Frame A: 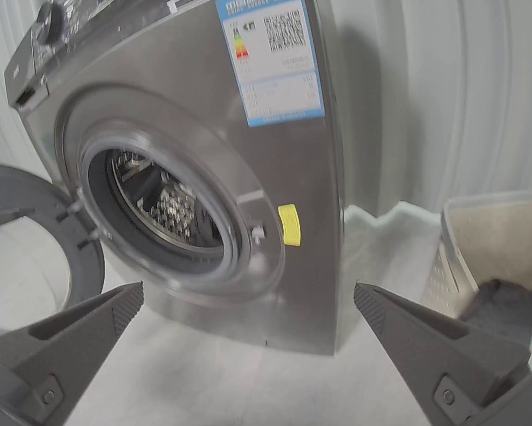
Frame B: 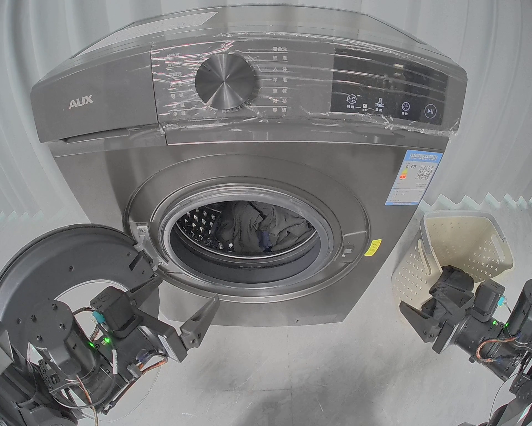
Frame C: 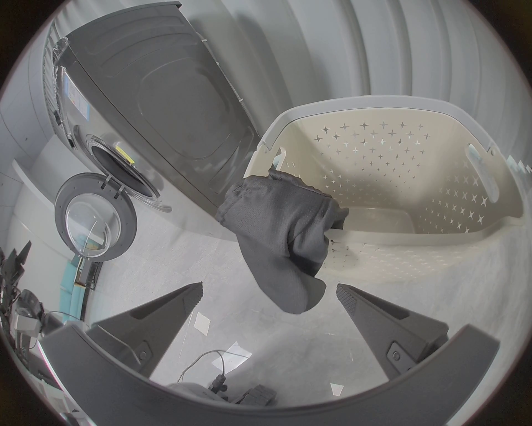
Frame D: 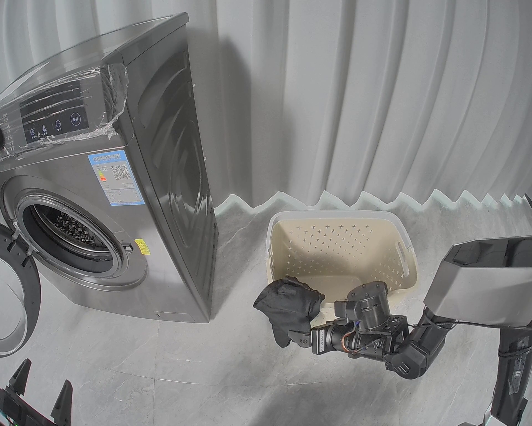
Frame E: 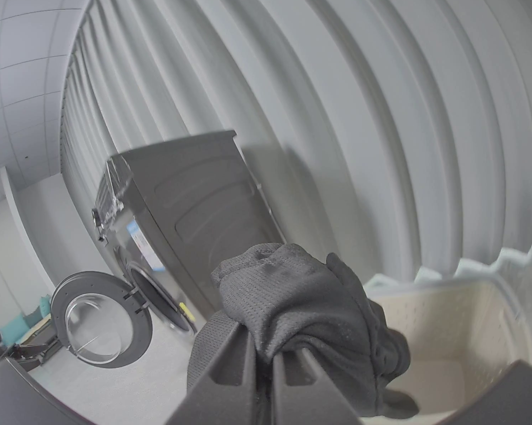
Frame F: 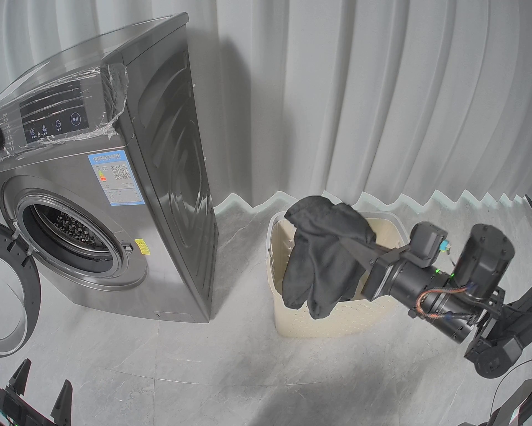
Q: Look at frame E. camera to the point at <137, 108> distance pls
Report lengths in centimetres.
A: It's roughly 90.1 cm from the lens.
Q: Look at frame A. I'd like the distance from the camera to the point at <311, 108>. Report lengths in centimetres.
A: It's 16.6 cm away.
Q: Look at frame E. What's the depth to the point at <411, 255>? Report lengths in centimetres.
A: The camera is 61.1 cm from the point at <411, 255>.
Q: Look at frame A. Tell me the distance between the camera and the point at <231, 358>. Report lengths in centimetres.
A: 59.0 cm, roughly.
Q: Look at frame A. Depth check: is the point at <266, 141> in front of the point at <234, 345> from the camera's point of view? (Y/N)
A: Y
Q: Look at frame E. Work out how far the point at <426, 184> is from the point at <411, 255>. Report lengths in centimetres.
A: They're about 28.7 cm apart.
